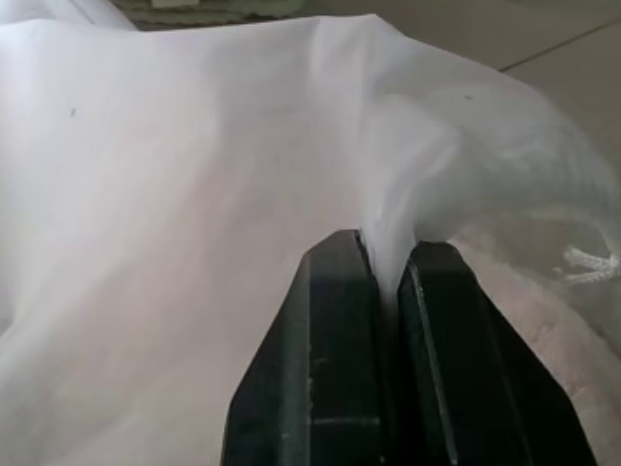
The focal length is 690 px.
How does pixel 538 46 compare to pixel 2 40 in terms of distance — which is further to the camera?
pixel 538 46

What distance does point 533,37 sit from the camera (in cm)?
43.0

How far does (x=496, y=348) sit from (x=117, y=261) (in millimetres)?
71

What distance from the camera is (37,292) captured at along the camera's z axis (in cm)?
11.9

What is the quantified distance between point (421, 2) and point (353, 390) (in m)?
0.42

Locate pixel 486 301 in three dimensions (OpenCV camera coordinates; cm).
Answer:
(1.9, 0.7, 7.3)

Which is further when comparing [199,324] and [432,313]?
[199,324]

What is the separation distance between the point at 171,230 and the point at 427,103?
0.05 meters

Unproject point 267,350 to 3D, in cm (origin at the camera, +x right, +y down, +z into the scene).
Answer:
(-0.4, 1.2, 7.2)

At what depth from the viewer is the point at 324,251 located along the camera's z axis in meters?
0.08

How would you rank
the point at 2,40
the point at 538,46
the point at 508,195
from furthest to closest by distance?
the point at 538,46, the point at 2,40, the point at 508,195

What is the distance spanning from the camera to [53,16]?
319 mm

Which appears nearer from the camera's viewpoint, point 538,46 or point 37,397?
point 37,397

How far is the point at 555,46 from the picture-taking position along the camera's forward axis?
16.82 inches

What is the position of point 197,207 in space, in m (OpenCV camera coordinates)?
(-0.020, -0.004, 0.121)

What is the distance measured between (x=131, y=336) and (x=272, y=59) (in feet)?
0.23

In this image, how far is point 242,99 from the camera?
138 mm

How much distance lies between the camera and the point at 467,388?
0.06 meters

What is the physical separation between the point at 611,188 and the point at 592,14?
1.349 feet

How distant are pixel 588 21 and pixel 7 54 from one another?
0.41 meters

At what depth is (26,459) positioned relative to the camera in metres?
0.10

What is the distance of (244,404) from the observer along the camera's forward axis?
0.217 feet

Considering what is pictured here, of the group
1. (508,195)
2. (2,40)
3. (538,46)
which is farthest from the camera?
(538,46)
